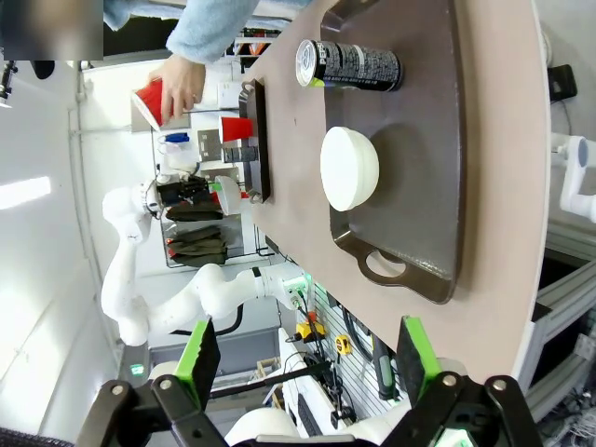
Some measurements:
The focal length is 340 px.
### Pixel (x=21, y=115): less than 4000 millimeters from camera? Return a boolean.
true

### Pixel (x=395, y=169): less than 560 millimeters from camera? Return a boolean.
true

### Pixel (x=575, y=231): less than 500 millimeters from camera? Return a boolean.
false

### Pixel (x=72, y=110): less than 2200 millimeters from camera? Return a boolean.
false

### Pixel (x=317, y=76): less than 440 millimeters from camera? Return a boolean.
true

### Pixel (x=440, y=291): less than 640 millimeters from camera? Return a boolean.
true

